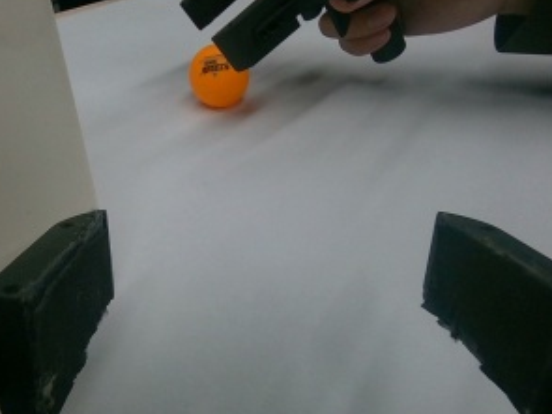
Find which of the surface at (217,227) and the surface at (459,55) lies farther from the camera.
=> the surface at (459,55)
Where along the depth axis is the surface at (388,225), counting from the camera? Roughly is fine. Spell it out.
=> twenty centimetres
Tell me the distance between the camera and the surface at (208,263). Roughly is fine. Spell it out.
=> seventeen centimetres
For this image, is the camera closer to the surface at (414,317) or not, when compared with the surface at (296,47)?
=> yes
i need the depth for the surface at (307,358)
Roughly is fine. Spell it out.
=> fourteen centimetres
